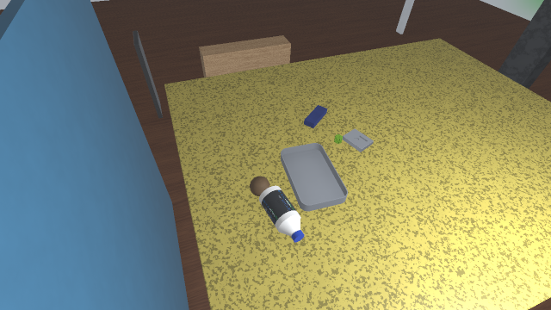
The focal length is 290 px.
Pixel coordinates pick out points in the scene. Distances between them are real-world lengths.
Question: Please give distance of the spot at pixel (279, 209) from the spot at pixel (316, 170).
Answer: Approx. 226 millimetres

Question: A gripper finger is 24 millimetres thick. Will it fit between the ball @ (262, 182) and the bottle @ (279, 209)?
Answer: No

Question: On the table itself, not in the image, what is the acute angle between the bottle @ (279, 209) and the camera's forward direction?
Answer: Approx. 31°

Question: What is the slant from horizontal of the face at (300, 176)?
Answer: Approx. 0°

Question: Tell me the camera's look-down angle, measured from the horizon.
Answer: Approx. 46°

